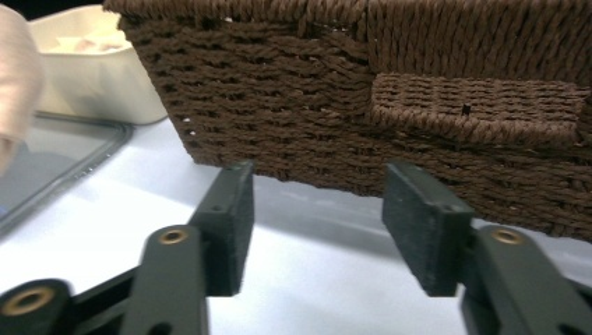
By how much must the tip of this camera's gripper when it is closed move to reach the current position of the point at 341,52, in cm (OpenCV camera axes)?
(1.2, -5.9, 2.0)

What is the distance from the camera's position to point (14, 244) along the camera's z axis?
199mm

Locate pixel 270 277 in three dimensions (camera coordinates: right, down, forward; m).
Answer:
(-0.013, 0.057, 0.159)

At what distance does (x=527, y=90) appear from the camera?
4.75 inches

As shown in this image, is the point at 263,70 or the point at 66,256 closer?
the point at 263,70

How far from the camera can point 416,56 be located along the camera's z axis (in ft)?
0.39

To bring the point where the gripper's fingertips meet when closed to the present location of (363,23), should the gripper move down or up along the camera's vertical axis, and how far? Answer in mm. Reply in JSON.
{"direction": "up", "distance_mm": 65}

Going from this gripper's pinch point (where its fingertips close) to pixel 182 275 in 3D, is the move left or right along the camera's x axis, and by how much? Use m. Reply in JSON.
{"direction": "left", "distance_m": 0.030}

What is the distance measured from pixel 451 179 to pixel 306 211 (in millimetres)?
84

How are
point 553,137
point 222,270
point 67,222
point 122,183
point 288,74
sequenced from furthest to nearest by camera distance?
1. point 122,183
2. point 67,222
3. point 288,74
4. point 553,137
5. point 222,270

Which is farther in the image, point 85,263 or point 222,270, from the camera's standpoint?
point 85,263

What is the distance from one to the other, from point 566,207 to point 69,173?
330 mm

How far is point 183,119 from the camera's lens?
22.1 centimetres

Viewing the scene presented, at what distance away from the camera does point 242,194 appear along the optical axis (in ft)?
0.28

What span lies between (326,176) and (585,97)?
123mm

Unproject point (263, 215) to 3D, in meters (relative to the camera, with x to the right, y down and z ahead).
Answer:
(-0.020, 0.030, 0.192)

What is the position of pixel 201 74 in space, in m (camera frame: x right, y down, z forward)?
(-0.055, -0.056, 0.180)

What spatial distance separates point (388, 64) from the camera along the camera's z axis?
0.410 feet

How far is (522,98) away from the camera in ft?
0.40

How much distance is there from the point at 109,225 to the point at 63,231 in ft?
0.11

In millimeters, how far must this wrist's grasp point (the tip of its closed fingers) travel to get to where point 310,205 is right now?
82

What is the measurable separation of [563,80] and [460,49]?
1.40 inches

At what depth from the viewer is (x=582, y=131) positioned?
11.6 centimetres

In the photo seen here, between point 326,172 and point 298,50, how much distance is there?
3.13 inches

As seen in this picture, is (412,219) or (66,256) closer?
(412,219)

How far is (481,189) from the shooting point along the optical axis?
0.506 feet

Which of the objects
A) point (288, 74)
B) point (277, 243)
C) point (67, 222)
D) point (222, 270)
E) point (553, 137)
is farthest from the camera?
point (67, 222)
